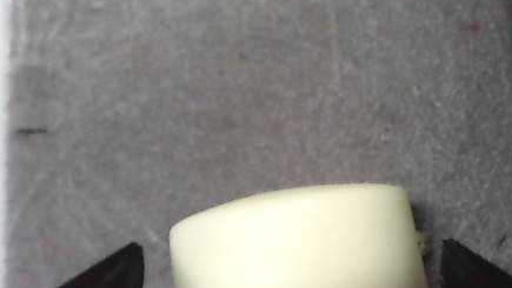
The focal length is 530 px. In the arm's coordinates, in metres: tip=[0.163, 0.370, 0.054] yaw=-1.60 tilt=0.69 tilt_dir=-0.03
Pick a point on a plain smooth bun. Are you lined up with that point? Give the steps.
Plain smooth bun: pixel (300, 286)
Spot straight below the gripper: (296, 259)
Error right in the picture ~ 0.001 m
Error up in the picture ~ -0.007 m
Picture right, in the arm's axes = (cos(yaw), sin(yaw)) = (cos(-1.60), sin(-1.60)) = (-0.029, -1.000)
Picture up, in the arm's axes = (-sin(yaw), cos(yaw)) = (1.000, -0.029)
Move = error right * picture right + error up * picture up = 0.001 * (-0.029, -1.000) + (-0.007) * (1.000, -0.029) = (-0.007, -0.001) m
Goal = tip + move = (0.163, 0.370) + (-0.007, -0.001) = (0.156, 0.369) m
Distance to move = sqrt((-0.007)**2 + (-0.001)**2) = 0.007 m
Lined up (within 0.02 m)? 0.007 < 0.02, so yes
